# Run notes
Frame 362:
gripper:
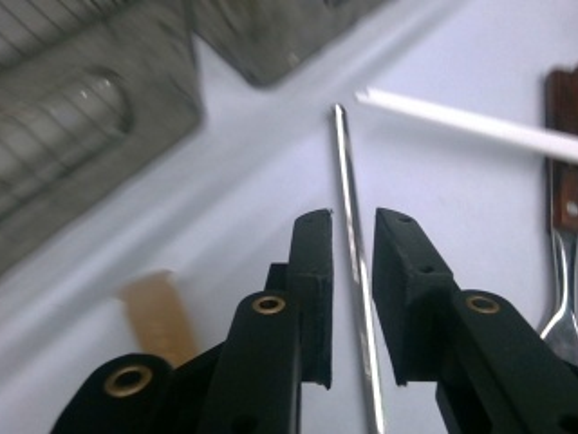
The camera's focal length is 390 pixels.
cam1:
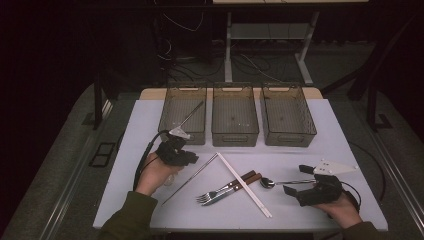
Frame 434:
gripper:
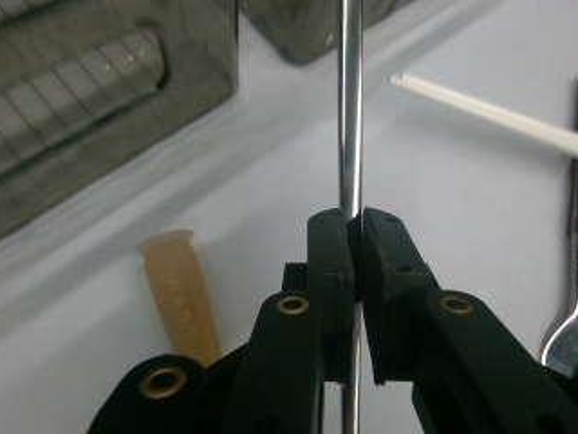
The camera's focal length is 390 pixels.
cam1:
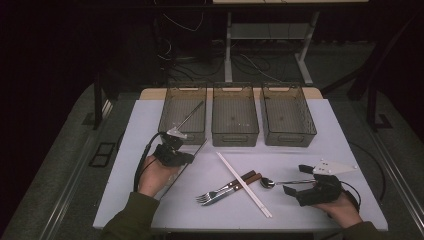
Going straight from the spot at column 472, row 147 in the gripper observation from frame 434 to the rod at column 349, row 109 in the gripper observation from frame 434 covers 12 cm.
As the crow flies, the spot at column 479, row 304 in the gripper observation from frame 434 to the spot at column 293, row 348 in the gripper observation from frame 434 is 4 cm.
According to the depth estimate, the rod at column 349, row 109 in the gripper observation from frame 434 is 10 cm from the camera.
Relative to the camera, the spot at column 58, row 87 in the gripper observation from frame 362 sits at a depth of 11 cm.
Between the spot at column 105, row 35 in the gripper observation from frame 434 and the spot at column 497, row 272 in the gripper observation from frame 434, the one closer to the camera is the spot at column 105, row 35 in the gripper observation from frame 434.
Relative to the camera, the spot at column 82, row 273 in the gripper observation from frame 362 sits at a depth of 16 cm.
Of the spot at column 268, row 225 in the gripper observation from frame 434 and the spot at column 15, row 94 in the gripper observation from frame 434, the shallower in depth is the spot at column 15, row 94 in the gripper observation from frame 434.
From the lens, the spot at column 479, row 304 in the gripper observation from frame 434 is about 7 cm away.
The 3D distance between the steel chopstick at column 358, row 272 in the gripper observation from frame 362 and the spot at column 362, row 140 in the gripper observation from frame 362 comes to 6 cm.
